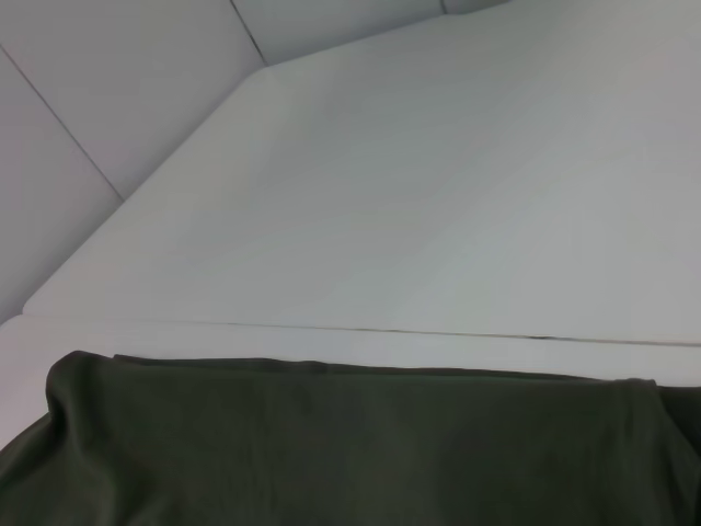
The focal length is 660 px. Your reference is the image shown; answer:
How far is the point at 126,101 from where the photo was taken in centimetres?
98.2

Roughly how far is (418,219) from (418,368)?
0.179 m

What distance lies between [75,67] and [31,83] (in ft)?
0.225

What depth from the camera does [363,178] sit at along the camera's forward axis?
0.693 meters

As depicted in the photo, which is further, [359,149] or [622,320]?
[359,149]

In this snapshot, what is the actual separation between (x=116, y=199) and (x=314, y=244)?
1.551 ft

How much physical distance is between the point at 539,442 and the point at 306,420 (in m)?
0.164

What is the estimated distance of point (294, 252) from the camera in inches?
25.13

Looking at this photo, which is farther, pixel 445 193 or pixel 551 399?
pixel 445 193

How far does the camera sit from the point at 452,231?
545mm

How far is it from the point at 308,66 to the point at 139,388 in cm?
66.3

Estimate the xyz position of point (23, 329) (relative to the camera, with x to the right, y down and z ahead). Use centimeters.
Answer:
(-39.7, 7.6, 79.8)

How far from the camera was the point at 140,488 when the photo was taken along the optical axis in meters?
0.478

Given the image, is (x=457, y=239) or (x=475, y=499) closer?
(x=475, y=499)

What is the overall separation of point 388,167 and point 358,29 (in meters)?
0.442

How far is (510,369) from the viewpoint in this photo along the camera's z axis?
406 millimetres

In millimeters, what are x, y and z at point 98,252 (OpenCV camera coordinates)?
(-339, -16, 874)

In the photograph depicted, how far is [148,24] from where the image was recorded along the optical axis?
3.295 ft

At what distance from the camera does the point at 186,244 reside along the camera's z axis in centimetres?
76.4

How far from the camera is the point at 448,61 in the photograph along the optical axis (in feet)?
2.712

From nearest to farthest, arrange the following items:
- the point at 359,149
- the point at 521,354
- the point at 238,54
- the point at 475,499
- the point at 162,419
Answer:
the point at 475,499 < the point at 521,354 < the point at 162,419 < the point at 359,149 < the point at 238,54

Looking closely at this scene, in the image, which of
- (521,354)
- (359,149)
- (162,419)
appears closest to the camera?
(521,354)

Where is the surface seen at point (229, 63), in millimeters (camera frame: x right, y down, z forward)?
(-217, -344, 1134)
